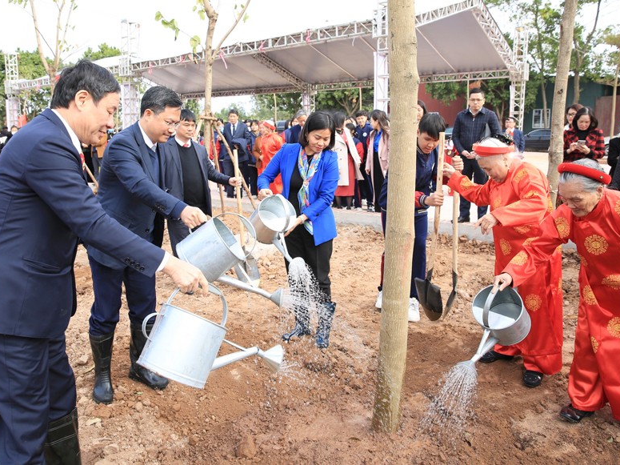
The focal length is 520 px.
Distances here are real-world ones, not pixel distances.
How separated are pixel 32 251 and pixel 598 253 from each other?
2584 mm

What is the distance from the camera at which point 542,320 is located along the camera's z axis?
10.6 feet

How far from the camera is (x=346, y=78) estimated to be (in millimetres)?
17730

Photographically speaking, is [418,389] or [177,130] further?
[177,130]

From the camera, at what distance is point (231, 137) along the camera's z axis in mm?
10307

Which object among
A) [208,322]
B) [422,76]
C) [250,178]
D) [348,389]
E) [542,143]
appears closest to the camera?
[208,322]

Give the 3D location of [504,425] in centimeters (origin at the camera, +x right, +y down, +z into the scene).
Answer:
(105, 104, 281)

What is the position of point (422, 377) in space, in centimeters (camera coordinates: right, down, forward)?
(73, 94, 336)

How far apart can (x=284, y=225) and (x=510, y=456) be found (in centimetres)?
174

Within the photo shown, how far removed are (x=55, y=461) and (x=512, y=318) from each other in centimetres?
234

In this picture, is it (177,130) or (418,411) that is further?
(177,130)

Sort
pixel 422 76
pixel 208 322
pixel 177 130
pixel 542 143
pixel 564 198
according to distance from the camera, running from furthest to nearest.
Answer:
1. pixel 542 143
2. pixel 422 76
3. pixel 177 130
4. pixel 564 198
5. pixel 208 322

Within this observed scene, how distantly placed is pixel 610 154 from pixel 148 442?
5.55 meters

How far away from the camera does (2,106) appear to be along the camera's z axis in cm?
3653

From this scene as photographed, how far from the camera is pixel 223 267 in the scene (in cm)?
238

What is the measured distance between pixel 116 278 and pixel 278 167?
1.37 m

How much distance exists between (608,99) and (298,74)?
20.4m

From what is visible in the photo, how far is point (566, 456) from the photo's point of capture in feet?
8.41

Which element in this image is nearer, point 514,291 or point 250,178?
point 514,291

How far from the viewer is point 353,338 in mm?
3946

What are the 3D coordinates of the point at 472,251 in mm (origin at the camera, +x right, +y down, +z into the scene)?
(1916, 227, 6149)

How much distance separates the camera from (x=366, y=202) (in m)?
9.45

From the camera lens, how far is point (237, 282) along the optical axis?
2400 millimetres
